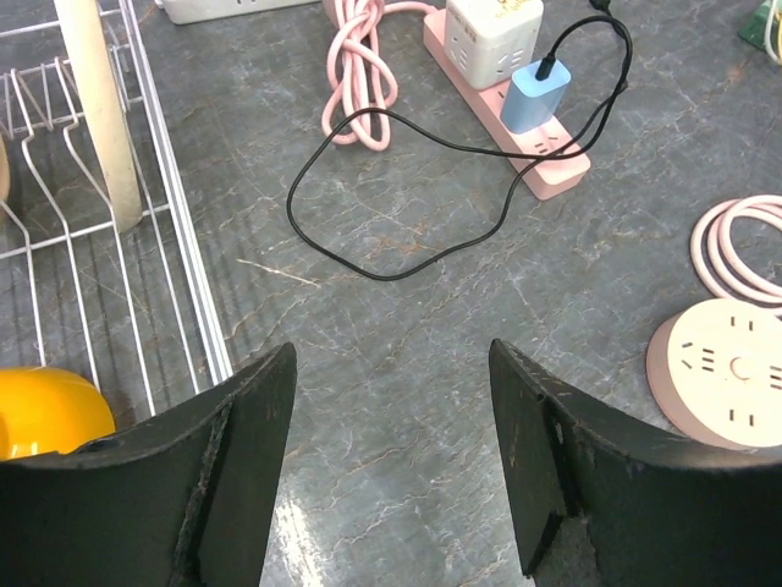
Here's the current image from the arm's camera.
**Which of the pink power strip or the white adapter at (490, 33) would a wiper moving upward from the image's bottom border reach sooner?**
the pink power strip

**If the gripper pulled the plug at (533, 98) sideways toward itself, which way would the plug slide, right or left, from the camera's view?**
left

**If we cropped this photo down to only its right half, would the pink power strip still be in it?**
yes

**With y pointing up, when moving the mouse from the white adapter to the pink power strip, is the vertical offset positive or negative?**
negative

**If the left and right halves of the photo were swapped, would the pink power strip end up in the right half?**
no

